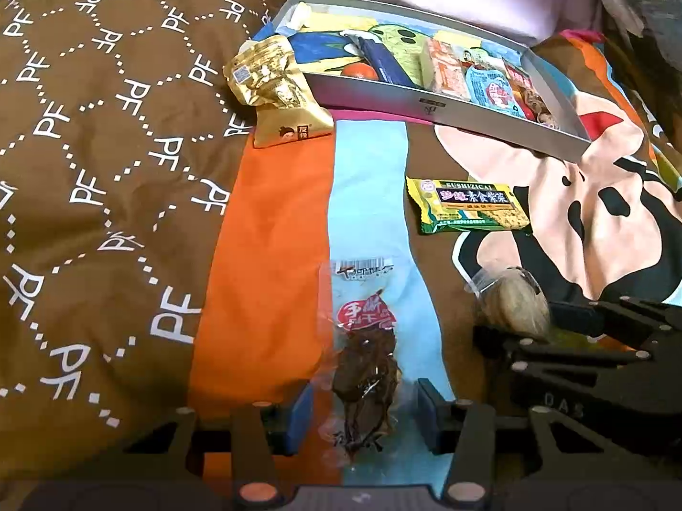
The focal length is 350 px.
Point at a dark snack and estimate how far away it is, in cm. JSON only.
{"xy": [365, 378], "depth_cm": 14.7}
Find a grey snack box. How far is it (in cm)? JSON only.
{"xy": [568, 143], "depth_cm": 29.6}
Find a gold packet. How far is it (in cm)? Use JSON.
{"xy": [265, 76], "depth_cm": 24.0}
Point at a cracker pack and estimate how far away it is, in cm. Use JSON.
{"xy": [450, 206], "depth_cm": 27.1}
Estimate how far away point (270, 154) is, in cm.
25.4
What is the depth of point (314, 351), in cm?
17.4
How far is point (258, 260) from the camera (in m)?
0.198
